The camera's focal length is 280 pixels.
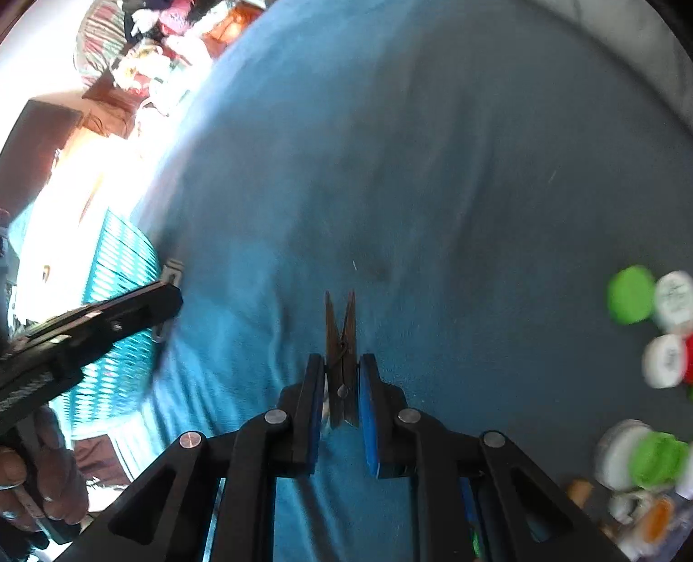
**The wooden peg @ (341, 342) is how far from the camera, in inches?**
The wooden peg @ (341, 342) is at a depth of 4.8 in.

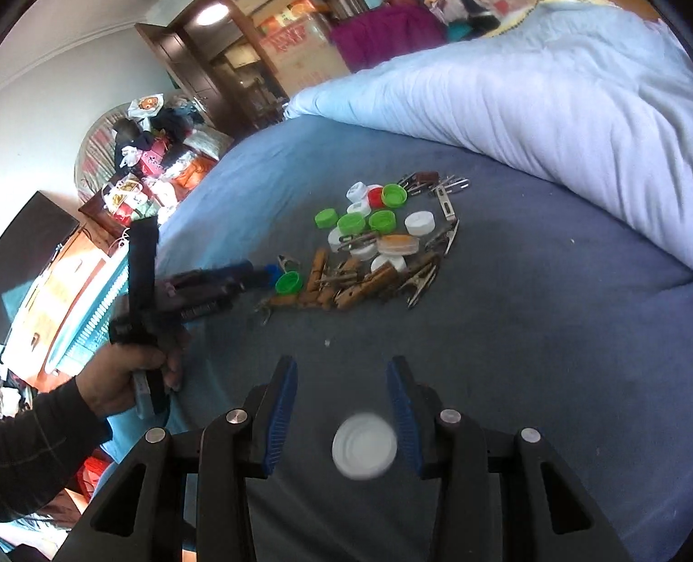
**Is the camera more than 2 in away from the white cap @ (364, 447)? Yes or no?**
yes

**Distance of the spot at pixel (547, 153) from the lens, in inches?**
From where the picture was taken, the spot at pixel (547, 153) is about 8.0 in away.

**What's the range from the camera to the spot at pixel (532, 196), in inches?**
Seen from the camera, the spot at pixel (532, 196) lies at a depth of 9.1 in.

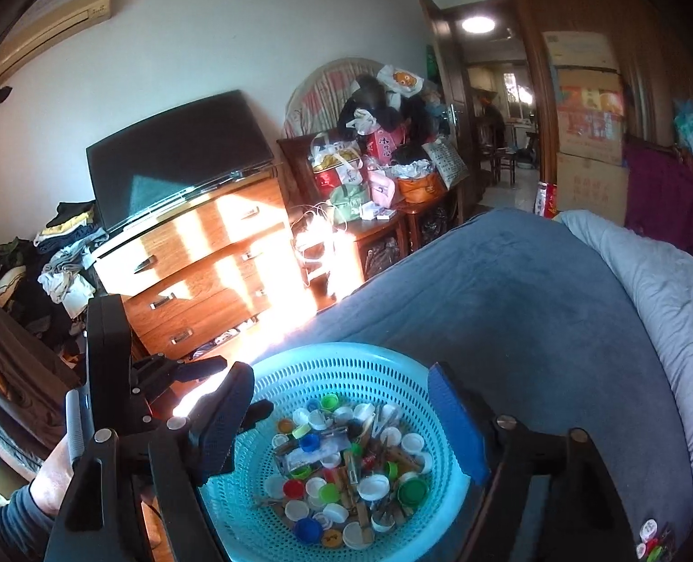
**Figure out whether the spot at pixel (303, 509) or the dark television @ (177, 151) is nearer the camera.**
Between the dark television @ (177, 151) and the spot at pixel (303, 509), the one more in the foreground is the spot at pixel (303, 509).

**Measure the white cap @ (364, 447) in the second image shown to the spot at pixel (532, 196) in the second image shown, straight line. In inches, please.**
In the real scene, the white cap @ (364, 447) in the second image shown and the spot at pixel (532, 196) in the second image shown are separated by 10.7 in, point to point.

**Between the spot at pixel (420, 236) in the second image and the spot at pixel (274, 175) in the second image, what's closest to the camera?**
Checking the spot at pixel (420, 236) in the second image against the spot at pixel (274, 175) in the second image, the one with less depth is the spot at pixel (420, 236) in the second image.

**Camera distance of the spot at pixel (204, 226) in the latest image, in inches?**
The range from the camera to the spot at pixel (204, 226) in the latest image is 35.3 in.

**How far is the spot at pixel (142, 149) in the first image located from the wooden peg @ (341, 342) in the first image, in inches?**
The 3D distance between the spot at pixel (142, 149) in the first image and the wooden peg @ (341, 342) in the first image comes to 52.3 in.

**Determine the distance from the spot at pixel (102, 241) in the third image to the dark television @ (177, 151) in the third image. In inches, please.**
The spot at pixel (102, 241) in the third image and the dark television @ (177, 151) in the third image sit about 20.1 in from each other.

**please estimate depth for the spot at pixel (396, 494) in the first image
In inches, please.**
By my estimate, the spot at pixel (396, 494) in the first image is 4.1 in from the camera.

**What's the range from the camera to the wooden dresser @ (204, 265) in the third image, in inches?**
The camera is separated from the wooden dresser @ (204, 265) in the third image by 38.4 in.

